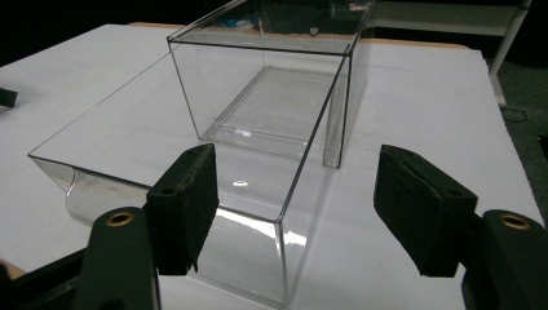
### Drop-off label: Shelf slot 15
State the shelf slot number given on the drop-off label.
The drop-off label gives shelf slot 15.

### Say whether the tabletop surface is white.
Yes, it is white

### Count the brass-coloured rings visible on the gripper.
Two

### Guess how far the tray @ (248,193) is from the lens.
9.8 inches

### In the actual world, the spot at pixel (340,60) is how far from the tray @ (248,193)?
5.2 inches

### From this vantage point, how far off is the spot at pixel (45,72)?
19.2 inches

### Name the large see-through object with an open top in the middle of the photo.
A clear plastic drawer or box

### Guess how far the spot at pixel (207,93) is from the lens.
11.3 inches

